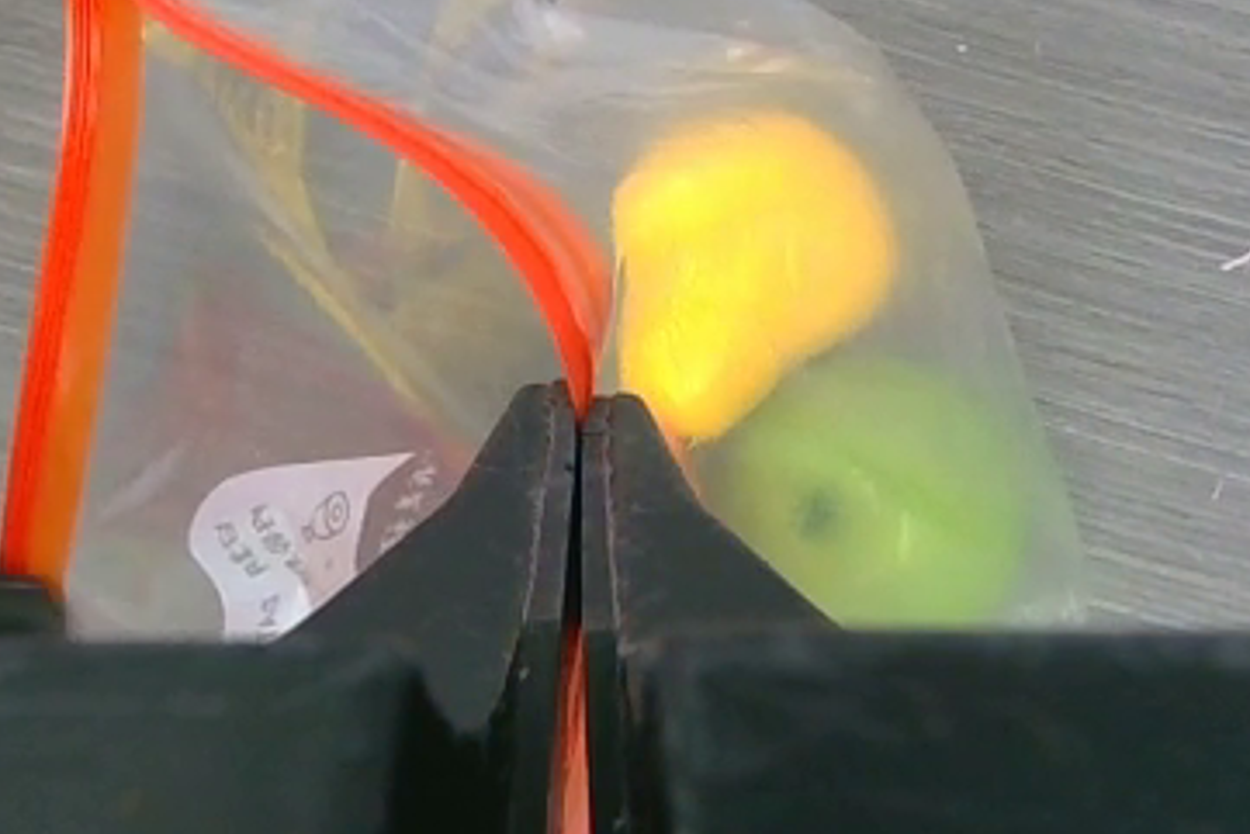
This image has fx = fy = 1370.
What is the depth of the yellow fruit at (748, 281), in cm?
41.0
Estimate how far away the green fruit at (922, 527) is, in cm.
38.3
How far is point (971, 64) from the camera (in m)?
0.417
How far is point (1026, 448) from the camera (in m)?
0.390
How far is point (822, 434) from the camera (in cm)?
39.9
